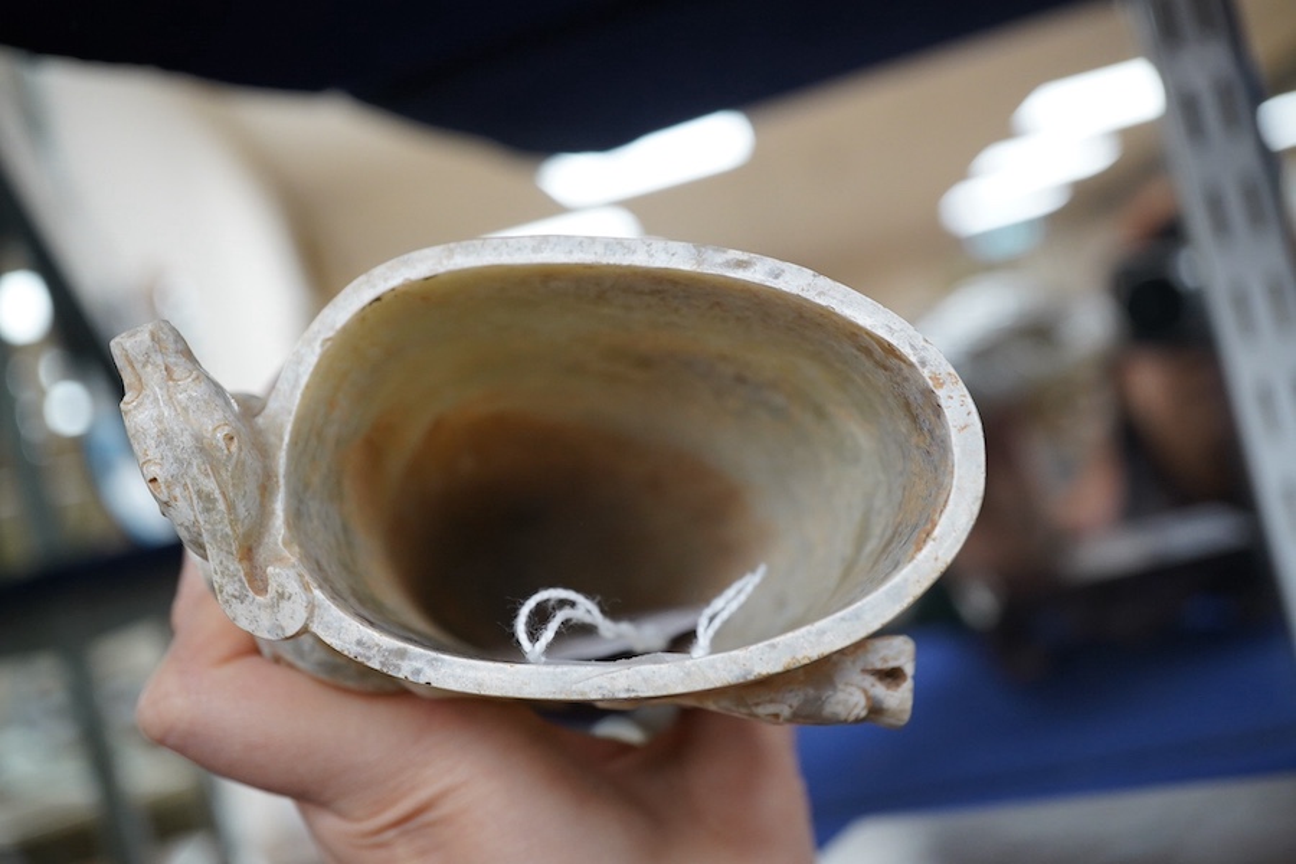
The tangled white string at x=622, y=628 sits 27.1 centimetres from the camera.
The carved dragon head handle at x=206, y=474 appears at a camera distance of 23.0 centimetres.
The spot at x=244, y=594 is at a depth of 23.4 centimetres.
